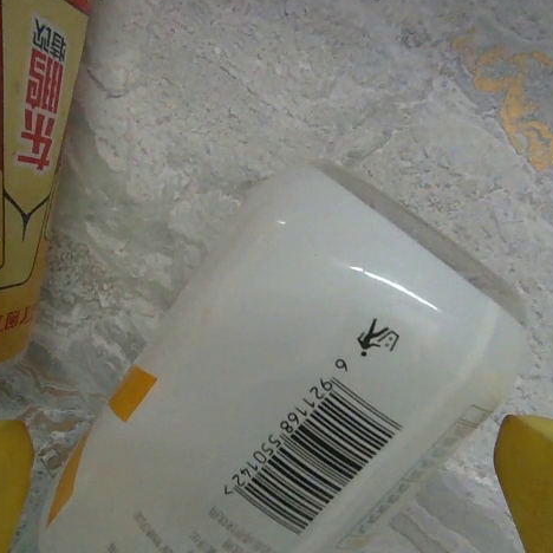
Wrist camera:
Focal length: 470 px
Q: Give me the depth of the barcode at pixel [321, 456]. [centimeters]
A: 7.4 centimeters
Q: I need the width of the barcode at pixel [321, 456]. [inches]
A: 0.5 inches
